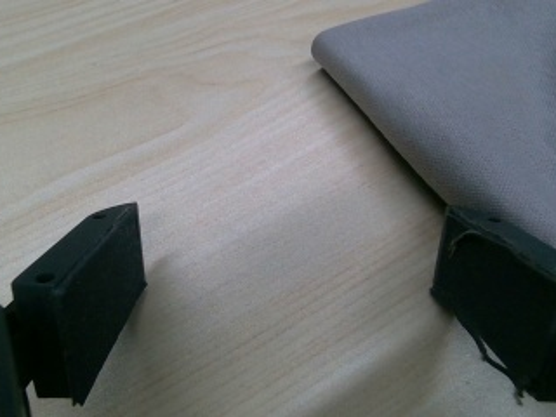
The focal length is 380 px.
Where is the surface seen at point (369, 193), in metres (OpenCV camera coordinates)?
(0.028, -0.005, 0.117)

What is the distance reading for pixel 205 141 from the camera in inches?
4.86

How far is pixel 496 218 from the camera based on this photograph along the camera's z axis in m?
0.09

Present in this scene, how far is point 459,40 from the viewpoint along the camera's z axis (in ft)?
0.44

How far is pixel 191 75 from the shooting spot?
138mm

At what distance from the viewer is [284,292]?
0.330 ft

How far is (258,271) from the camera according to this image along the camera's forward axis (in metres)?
0.10

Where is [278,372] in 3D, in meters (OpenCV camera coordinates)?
(0.000, 0.040, 0.091)

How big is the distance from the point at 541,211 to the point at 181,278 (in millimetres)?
91

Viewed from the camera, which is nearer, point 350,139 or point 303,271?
point 303,271

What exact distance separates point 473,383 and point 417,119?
0.237 feet

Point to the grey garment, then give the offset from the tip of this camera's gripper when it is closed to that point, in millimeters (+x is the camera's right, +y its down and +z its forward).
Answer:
(497, 105), offset (64, -40, 6)

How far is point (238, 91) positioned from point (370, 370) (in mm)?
99

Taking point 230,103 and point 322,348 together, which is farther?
point 230,103

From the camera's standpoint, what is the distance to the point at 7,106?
12.7cm

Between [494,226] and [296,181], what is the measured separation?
5.6 cm

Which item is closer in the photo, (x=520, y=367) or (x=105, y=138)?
(x=520, y=367)

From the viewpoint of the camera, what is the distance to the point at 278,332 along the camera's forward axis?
9.6 cm
